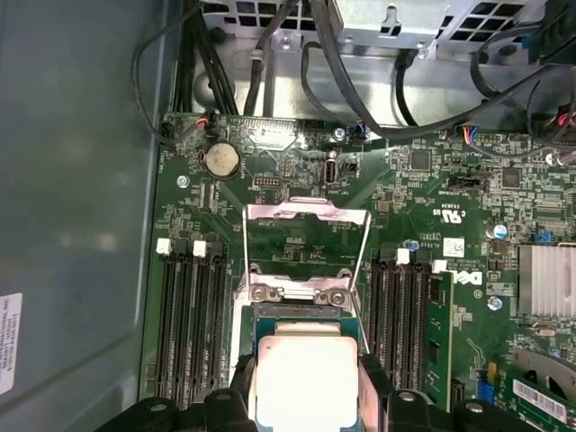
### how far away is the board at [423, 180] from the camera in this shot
22.2 centimeters

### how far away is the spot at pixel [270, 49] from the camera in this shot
24.1 centimeters

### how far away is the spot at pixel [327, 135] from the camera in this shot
22.3 centimeters

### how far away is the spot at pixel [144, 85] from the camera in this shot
19.7 centimeters

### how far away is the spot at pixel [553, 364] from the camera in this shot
16.6 centimeters

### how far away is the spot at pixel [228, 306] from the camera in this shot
21.2 centimeters

